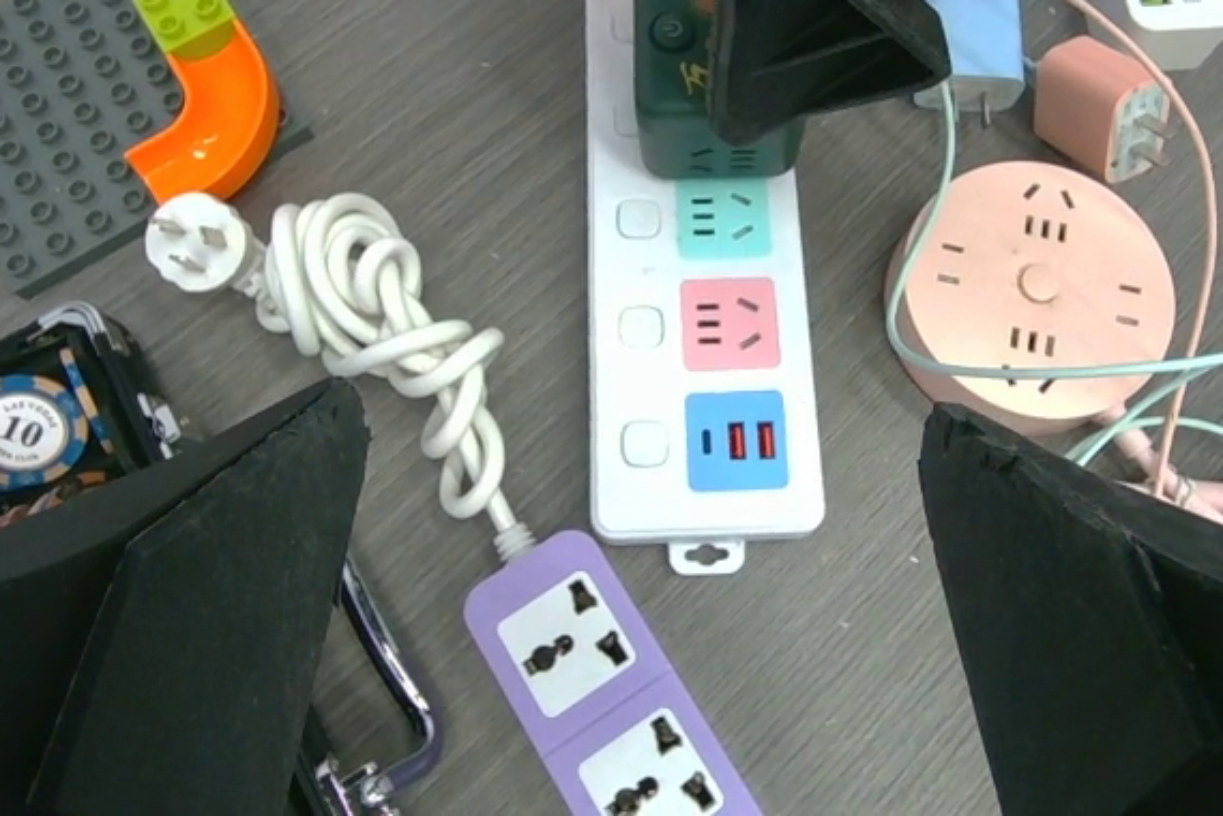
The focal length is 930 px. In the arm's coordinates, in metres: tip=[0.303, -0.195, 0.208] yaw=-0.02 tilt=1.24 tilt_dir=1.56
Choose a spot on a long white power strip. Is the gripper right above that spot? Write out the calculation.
Long white power strip: at (698, 295)
Going straight down, the gripper lands at: (654, 547)
Gap right in the picture ≈ 0.015 m
Gap up in the picture ≈ 0.087 m
Picture right, in the arm's axes = (cos(yaw), sin(yaw)) = (cos(-0.02), sin(-0.02)) = (1.000, -0.020)
Picture up, in the arm's axes = (-sin(yaw), cos(yaw)) = (0.020, 1.000)
Move = gap right × picture right + gap up × picture up = 0.015 × (1.000, -0.020) + 0.087 × (0.020, 1.000) = (0.017, 0.087) m
New position = tip + move = (0.303, -0.195) + (0.017, 0.087) = (0.320, -0.108) m
Distance to move = √(0.017² + 0.087²) = 0.089 m
Lined up (within 0.02 m)? 0.089 ≥ 0.02, so no
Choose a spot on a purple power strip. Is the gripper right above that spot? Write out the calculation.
Purple power strip: at (640, 692)
Going straight down, the gripper lands at: (654, 547)
Gap right in the picture ≈ -0.004 m
Gap up in the picture ≈ -0.045 m
Picture right, in the arm's axes = (cos(yaw), sin(yaw)) = (cos(-0.02), sin(-0.02)) = (1.000, -0.020)
Picture up, in the arm's axes = (-sin(yaw), cos(yaw)) = (0.020, 1.000)
Move = gap right × picture right + gap up × picture up = -0.004 × (1.000, -0.020) + (-0.045) × (0.020, 1.000) = (-0.005, -0.045) m
New position = tip + move = (0.303, -0.195) + (-0.005, -0.045) = (0.298, -0.240) m
Distance to move = √((-0.005)² + (-0.045)²) = 0.045 m
Lined up (within 0.02 m)? 0.045 ≥ 0.02, so no
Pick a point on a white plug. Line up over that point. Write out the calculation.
White plug: at (204, 252)
Going straight down, the gripper lands at: (654, 547)
Gap right in the picture ≈ -0.158 m
Gap up in the picture ≈ 0.097 m
Picture right, in the arm's axes = (cos(yaw), sin(yaw)) = (cos(-0.02), sin(-0.02)) = (1.000, -0.020)
Picture up, in the arm's axes = (-sin(yaw), cos(yaw)) = (0.020, 1.000)
Move = gap right × picture right + gap up × picture up = -0.158 × (1.000, -0.020) + 0.097 × (0.020, 1.000) = (-0.156, 0.100) m
New position = tip + move = (0.303, -0.195) + (-0.156, 0.100) = (0.147, -0.095) m
Distance to move = √((-0.156)² + 0.100²) = 0.185 m
Lined up already (within 0.02 m)? 0.185 ≥ 0.02, so no
